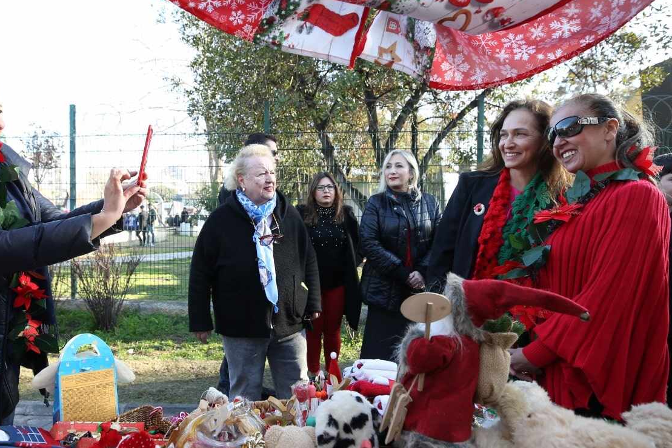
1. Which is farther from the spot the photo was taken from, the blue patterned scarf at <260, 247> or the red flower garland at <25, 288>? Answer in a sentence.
Ranking the blue patterned scarf at <260, 247> and the red flower garland at <25, 288> by depth, the farther comes out as the blue patterned scarf.
